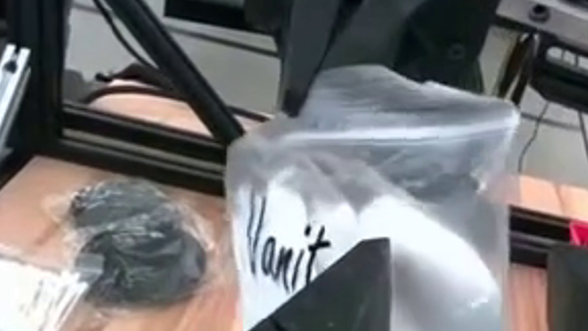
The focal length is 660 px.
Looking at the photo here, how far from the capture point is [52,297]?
1.708 ft

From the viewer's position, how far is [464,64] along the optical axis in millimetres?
186

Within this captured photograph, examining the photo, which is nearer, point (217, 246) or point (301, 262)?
point (301, 262)

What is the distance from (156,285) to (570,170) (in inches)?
100.48

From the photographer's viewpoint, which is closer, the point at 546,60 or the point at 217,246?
the point at 546,60

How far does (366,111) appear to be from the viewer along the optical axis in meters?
0.14

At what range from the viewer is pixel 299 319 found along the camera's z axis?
0.08 meters

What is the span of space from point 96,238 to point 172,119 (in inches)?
8.06

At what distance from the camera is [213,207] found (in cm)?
64.5

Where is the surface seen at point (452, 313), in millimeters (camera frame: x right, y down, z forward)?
(30, 28, 124)

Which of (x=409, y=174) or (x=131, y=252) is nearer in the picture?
(x=409, y=174)

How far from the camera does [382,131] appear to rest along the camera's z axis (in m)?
0.14

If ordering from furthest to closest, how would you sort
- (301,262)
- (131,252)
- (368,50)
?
(131,252)
(368,50)
(301,262)

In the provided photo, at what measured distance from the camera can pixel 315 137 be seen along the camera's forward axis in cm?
14.5

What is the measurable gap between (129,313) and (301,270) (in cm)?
41.5

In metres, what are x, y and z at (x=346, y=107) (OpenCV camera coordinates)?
(0.012, -0.013, 0.145)

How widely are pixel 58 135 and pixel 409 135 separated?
590 millimetres

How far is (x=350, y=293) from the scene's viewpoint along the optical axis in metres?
0.08

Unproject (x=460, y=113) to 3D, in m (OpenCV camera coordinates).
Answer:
(0.035, -0.011, 0.136)

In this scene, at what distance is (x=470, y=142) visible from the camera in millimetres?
134

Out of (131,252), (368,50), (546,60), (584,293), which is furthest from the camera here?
(131,252)

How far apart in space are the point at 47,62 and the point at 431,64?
50.5cm

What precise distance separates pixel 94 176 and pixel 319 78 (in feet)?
1.79
